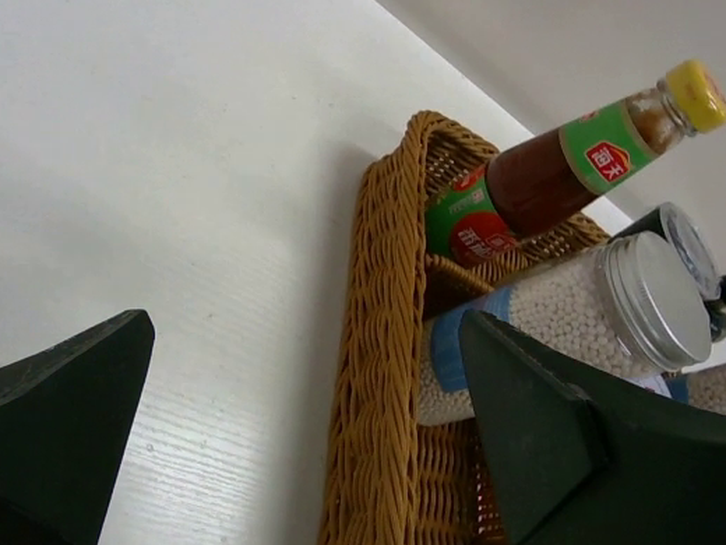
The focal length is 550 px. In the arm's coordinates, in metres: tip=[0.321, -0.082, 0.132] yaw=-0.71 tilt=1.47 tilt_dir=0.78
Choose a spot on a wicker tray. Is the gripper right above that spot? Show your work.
Wicker tray: pixel (409, 519)
Going straight down, the gripper lands at: (140, 421)
Error right in the picture ≈ 0.095 m
Error up in the picture ≈ -0.037 m
Picture right, in the arm's axes = (cos(yaw), sin(yaw)) = (cos(-0.71), sin(-0.71)) = (0.758, -0.652)
Picture up, in the arm's axes = (-sin(yaw), cos(yaw)) = (0.652, 0.758)
Move = error right · picture right + error up · picture up = 0.095 · (0.758, -0.652) + (-0.037) · (0.652, 0.758) = (0.048, -0.090) m
Goal = tip + move = (0.321, -0.082) + (0.048, -0.090) = (0.369, -0.172) m
Distance to move = √(0.048² + (-0.090)²) = 0.102 m
Lined up (within 0.02 m)? 0.102 ≥ 0.02, so no
